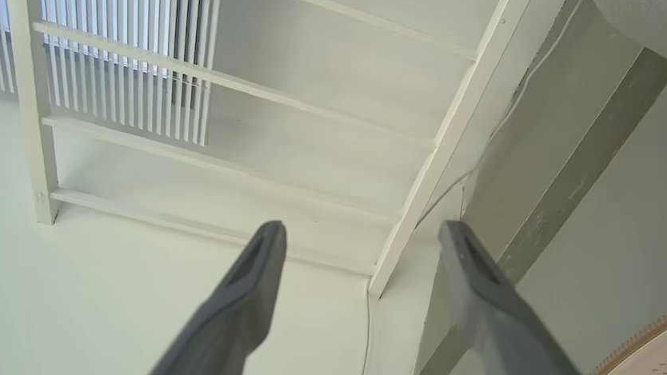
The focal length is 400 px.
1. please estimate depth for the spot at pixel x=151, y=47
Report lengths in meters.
0.823
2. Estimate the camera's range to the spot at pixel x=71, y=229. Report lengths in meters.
0.947
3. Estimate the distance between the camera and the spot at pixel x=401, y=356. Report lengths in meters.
1.015
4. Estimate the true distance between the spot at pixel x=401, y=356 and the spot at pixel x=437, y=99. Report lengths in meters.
0.685
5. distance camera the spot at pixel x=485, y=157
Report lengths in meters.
0.958
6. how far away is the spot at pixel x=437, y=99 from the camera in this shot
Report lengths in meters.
1.005
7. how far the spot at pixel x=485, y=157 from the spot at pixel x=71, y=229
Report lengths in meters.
1.024
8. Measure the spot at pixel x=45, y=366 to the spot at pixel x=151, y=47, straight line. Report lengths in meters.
0.742
